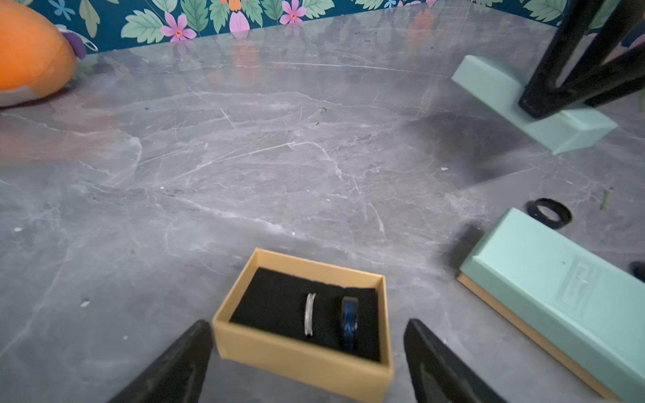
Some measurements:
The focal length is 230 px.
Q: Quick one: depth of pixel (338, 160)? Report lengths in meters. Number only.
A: 0.216
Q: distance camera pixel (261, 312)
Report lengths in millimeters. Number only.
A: 128
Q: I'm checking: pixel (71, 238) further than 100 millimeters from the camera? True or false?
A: true
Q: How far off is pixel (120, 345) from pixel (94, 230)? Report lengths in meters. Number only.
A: 0.094
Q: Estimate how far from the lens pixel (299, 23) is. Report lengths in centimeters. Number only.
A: 48.7
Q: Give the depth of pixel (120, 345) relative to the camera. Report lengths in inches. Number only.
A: 5.0
